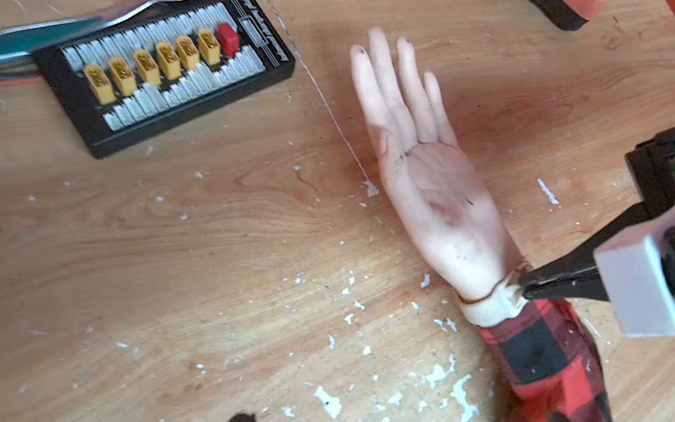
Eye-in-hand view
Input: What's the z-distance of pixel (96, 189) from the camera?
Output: 27.4 centimetres
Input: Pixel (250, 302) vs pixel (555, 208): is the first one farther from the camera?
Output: no
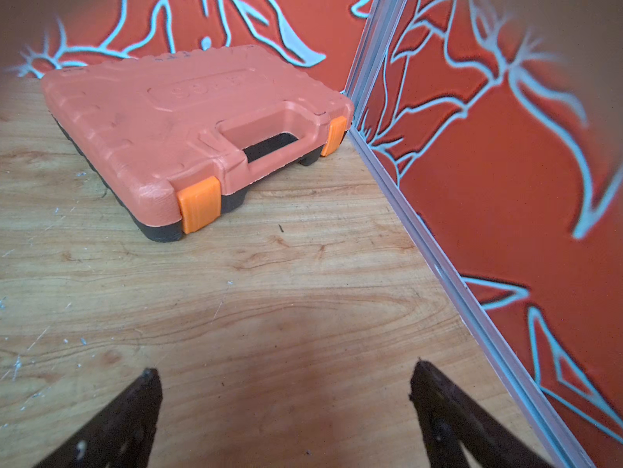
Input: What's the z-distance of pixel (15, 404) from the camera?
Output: 12.5 centimetres
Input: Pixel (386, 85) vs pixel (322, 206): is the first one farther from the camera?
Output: yes
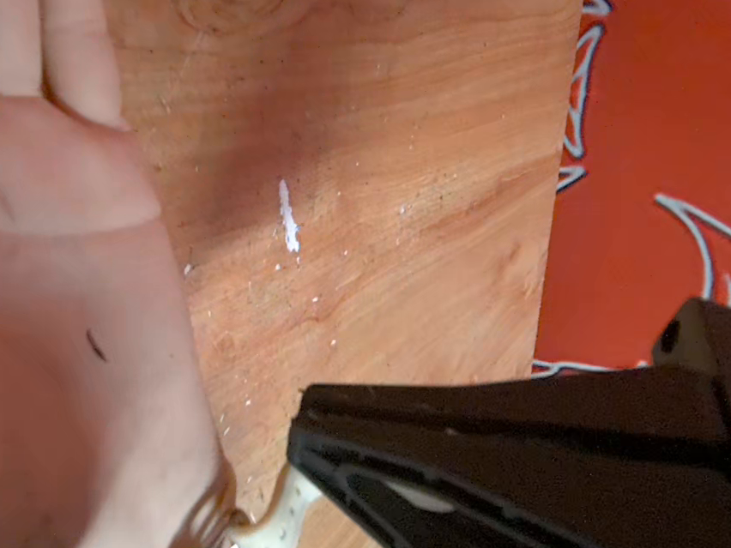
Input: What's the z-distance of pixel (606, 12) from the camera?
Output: 58.0 centimetres
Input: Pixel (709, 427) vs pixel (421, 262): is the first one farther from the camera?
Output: no
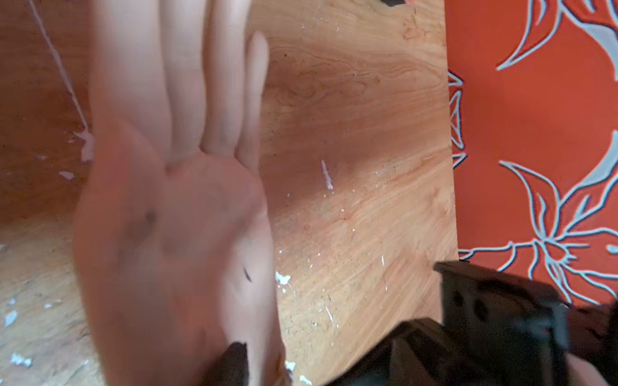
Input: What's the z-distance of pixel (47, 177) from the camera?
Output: 12.9 centimetres
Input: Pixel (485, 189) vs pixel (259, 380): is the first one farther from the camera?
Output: yes
